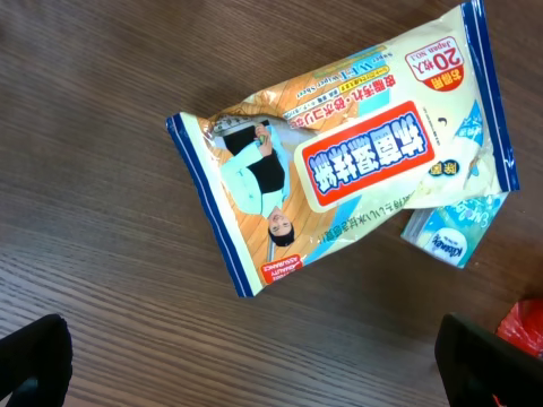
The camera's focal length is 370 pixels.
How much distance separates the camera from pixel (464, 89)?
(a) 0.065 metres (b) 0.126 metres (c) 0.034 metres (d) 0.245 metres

d

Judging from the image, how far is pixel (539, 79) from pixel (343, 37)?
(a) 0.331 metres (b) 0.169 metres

b

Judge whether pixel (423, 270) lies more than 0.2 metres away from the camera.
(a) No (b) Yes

b

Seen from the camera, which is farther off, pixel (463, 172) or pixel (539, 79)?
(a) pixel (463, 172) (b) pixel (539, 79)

b

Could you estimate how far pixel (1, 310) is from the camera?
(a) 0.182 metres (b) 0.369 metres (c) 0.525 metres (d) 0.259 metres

d

